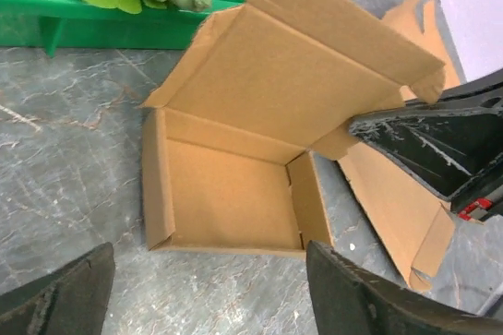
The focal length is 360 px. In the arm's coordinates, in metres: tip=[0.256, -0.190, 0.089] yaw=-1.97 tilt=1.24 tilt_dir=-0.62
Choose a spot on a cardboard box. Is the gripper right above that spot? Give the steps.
Cardboard box: at (267, 87)
Where the gripper would land: (135, 271)
Offset right in the image ≈ 0.040 m
Offset up in the image ≈ 0.097 m
Image right, in the arm's axes = (cos(yaw), sin(yaw)) = (cos(-1.97), sin(-1.97)) = (-0.389, -0.921)
Image up, in the arm's axes = (-sin(yaw), cos(yaw)) = (0.921, -0.389)
Move = offset right · image right + offset up · image up = 0.040 · (-0.389, -0.921) + 0.097 · (0.921, -0.389) = (0.074, -0.075) m
Target = tip + move = (0.256, -0.190) + (0.074, -0.075) = (0.330, -0.265) m
Length of the move = √(0.074² + (-0.075)²) = 0.105 m
Lined up (within 0.02 m)? 0.105 ≥ 0.02, so no
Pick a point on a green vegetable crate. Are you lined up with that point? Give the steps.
Green vegetable crate: at (41, 14)
Where the gripper would land: (135, 271)
Offset right in the image ≈ -0.075 m
Offset up in the image ≈ 0.100 m
Image right, in the arm's axes = (cos(yaw), sin(yaw)) = (cos(-1.97), sin(-1.97)) = (-0.389, -0.921)
Image up, in the arm's axes = (-sin(yaw), cos(yaw)) = (0.921, -0.389)
Move = offset right · image right + offset up · image up = -0.075 · (-0.389, -0.921) + 0.100 · (0.921, -0.389) = (0.121, 0.030) m
Target = tip + move = (0.256, -0.190) + (0.121, 0.030) = (0.377, -0.160) m
Length of the move = √(0.121² + 0.030²) = 0.125 m
Lined up (within 0.02 m)? 0.125 ≥ 0.02, so no
